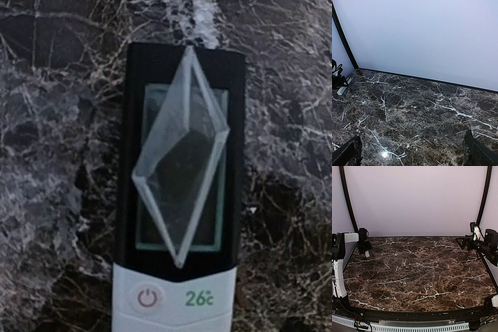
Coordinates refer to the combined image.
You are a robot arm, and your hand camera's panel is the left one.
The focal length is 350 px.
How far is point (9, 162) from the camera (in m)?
0.098
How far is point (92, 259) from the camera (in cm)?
9.8
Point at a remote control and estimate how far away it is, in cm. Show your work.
Position in the image: (171, 322)
Edges: (117, 219), (239, 226)
Apparent size = sqrt((239 - 117)^2 + (226 - 219)^2) = 122 px
Physical size ≈ 2.8 cm
Depth = focal length * physical size / apparent size = 350 * 2.8 / 122 = 8.0 cm
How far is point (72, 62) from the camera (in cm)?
10.1
